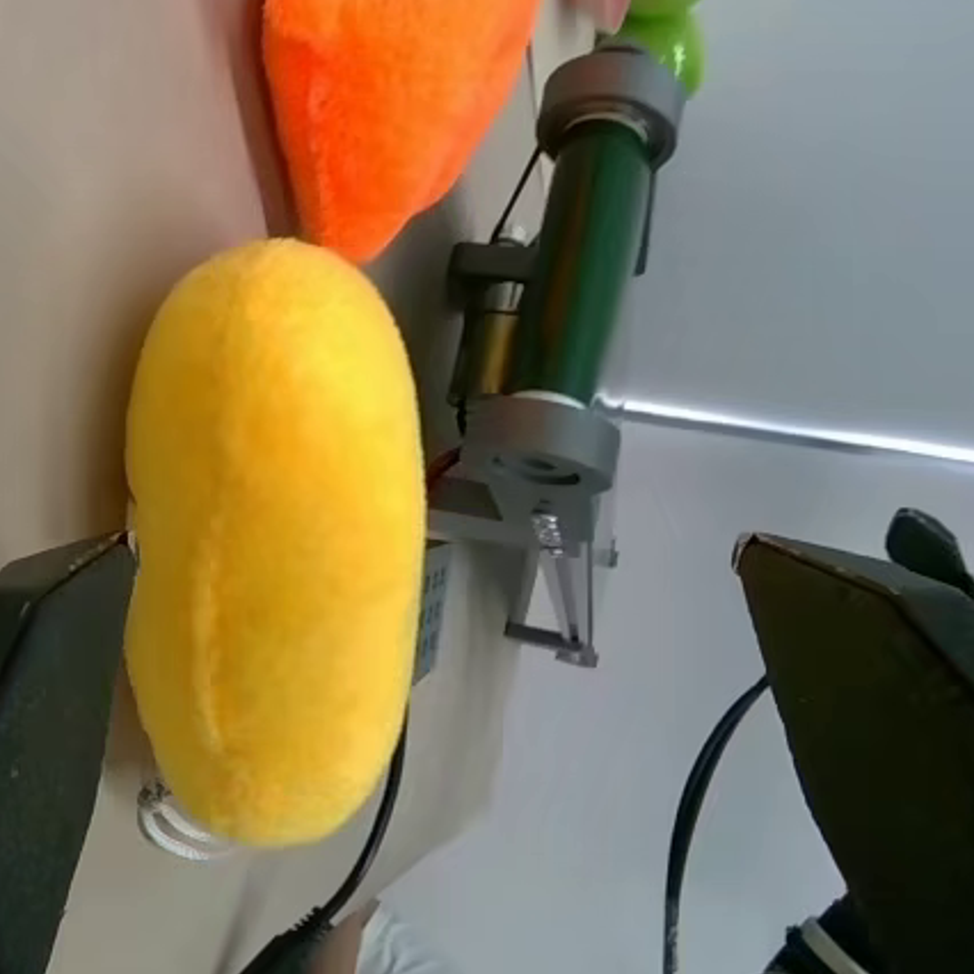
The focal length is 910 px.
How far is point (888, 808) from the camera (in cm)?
7.5
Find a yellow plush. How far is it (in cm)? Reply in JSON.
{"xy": [273, 412], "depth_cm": 12.0}
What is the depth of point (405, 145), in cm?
16.1
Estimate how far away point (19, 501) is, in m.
0.12
